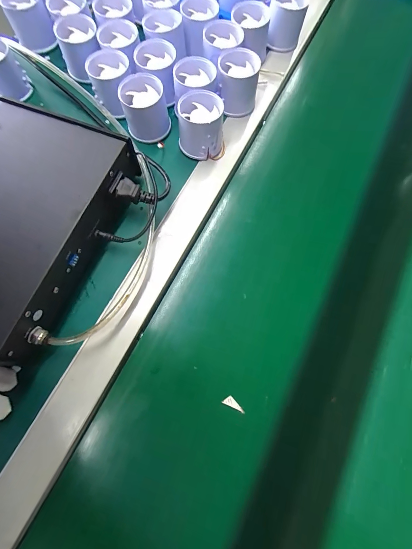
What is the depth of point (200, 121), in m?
0.301
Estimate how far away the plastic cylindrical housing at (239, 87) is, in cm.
34.9
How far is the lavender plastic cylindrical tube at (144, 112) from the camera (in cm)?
33.4
